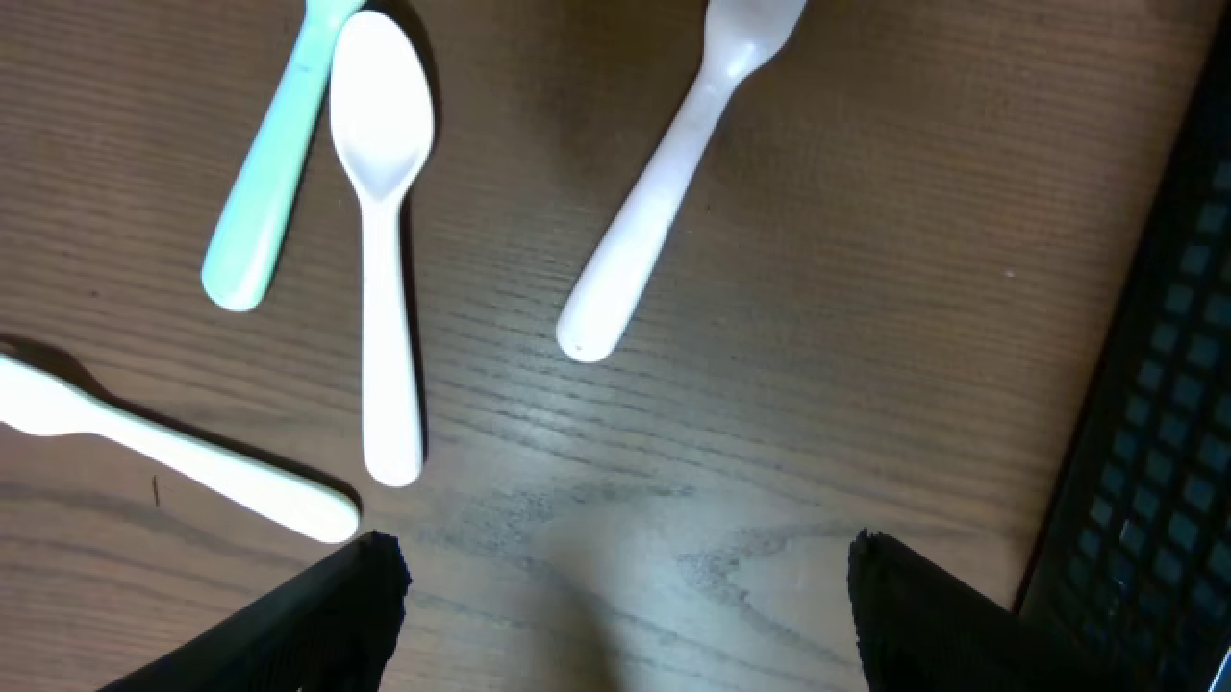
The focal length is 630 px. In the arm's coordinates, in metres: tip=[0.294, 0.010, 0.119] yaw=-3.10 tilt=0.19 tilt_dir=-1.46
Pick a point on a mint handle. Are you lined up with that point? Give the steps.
Mint handle: pixel (260, 202)
Going straight down, the gripper lands at: (623, 345)
Offset right in the picture ≈ -0.120 m
Offset up in the picture ≈ 0.049 m
Picture right, in the arm's axes = (cos(yaw), sin(yaw)) = (cos(-3.10), sin(-3.10)) = (-0.999, -0.042)
Picture up, in the arm's axes = (-sin(yaw), cos(yaw)) = (0.042, -0.999)
Move = offset right × picture right + offset up × picture up = -0.120 × (-0.999, -0.042) + 0.049 × (0.042, -0.999) = (0.122, -0.044) m
Goal = tip + move = (0.294, 0.010) + (0.122, -0.044) = (0.416, -0.034) m
Length of the move = √(0.122² + (-0.044)²) = 0.130 m
Lined up (within 0.02 m)? 0.130 ≥ 0.02, so no
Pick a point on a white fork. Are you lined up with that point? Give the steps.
White fork: pixel (662, 193)
Going straight down, the gripper lands at: (623, 345)
Offset right in the picture ≈ 0.012 m
Offset up in the picture ≈ 0.053 m
Picture right, in the arm's axes = (cos(yaw), sin(yaw)) = (cos(-3.10), sin(-3.10)) = (-0.999, -0.042)
Picture up, in the arm's axes = (-sin(yaw), cos(yaw)) = (0.042, -0.999)
Move = offset right × picture right + offset up × picture up = 0.012 × (-0.999, -0.042) + 0.053 × (0.042, -0.999) = (-0.010, -0.053) m
Goal = tip + move = (0.294, 0.010) + (-0.010, -0.053) = (0.284, -0.043) m
Length of the move = √((-0.010)² + (-0.053)²) = 0.054 m
Lined up (within 0.02 m)? 0.054 ≥ 0.02, so no
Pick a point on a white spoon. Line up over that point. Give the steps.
White spoon: pixel (381, 250)
Going straight down, the gripper lands at: (623, 345)
Offset right in the picture ≈ -0.081 m
Offset up in the picture ≈ 0.033 m
Picture right, in the arm's axes = (cos(yaw), sin(yaw)) = (cos(-3.10), sin(-3.10)) = (-0.999, -0.042)
Picture up, in the arm's axes = (-sin(yaw), cos(yaw)) = (0.042, -0.999)
Move = offset right × picture right + offset up × picture up = -0.081 × (-0.999, -0.042) + 0.033 × (0.042, -0.999) = (0.082, -0.030) m
Goal = tip + move = (0.294, 0.010) + (0.082, -0.030) = (0.376, -0.020) m
Length of the move = √(0.082² + (-0.030)²) = 0.087 m
Lined up before moving (within 0.02 m)? 0.087 ≥ 0.02, so no
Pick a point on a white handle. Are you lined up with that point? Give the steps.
White handle: pixel (174, 452)
Going straight down, the gripper lands at: (623, 345)
Offset right in the picture ≈ -0.171 m
Offset up in the picture ≈ -0.044 m
Picture right, in the arm's axes = (cos(yaw), sin(yaw)) = (cos(-3.10), sin(-3.10)) = (-0.999, -0.042)
Picture up, in the arm's axes = (-sin(yaw), cos(yaw)) = (0.042, -0.999)
Move = offset right × picture right + offset up × picture up = -0.171 × (-0.999, -0.042) + (-0.044) × (0.042, -0.999) = (0.169, 0.051) m
Goal = tip + move = (0.294, 0.010) + (0.169, 0.051) = (0.463, 0.061) m
Length of the move = √(0.169² + 0.051²) = 0.177 m
Lined up (within 0.02 m)? 0.177 ≥ 0.02, so no
